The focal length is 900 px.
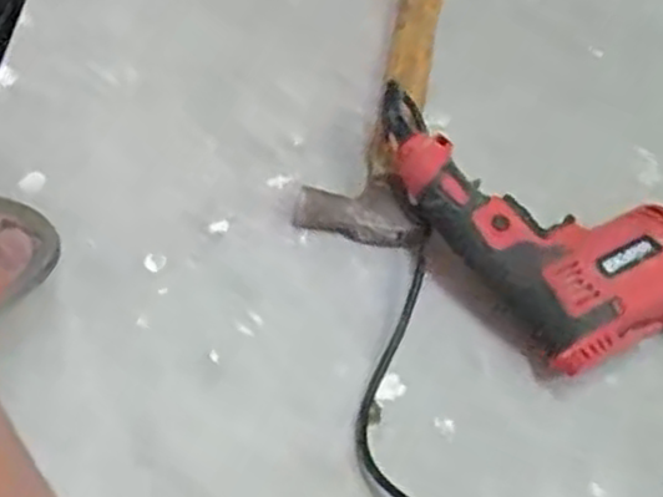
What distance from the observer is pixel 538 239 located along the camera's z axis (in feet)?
2.00

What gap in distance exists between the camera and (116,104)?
0.71 meters

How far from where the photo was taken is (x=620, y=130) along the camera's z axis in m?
0.80

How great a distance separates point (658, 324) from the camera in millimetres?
607

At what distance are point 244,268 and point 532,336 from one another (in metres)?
0.20

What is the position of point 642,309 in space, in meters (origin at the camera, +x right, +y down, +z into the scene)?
(0.204, 0.040, 0.592)

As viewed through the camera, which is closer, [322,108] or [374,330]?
[374,330]

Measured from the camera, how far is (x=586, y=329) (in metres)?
0.58

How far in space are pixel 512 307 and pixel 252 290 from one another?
17.8cm

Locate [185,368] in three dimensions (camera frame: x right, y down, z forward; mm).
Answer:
(-98, 80, 604)

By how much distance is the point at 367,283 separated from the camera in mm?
622

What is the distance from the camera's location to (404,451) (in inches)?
22.93

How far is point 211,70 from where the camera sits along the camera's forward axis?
2.435ft

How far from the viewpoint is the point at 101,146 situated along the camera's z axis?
69.0 cm

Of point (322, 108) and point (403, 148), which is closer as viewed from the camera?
point (403, 148)

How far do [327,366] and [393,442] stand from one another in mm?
65

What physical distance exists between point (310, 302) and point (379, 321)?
52 mm

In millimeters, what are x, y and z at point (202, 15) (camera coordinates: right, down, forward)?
(-111, -201, 772)

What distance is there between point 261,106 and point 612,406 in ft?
1.15

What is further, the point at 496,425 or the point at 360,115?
the point at 360,115

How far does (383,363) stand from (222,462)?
4.75 inches
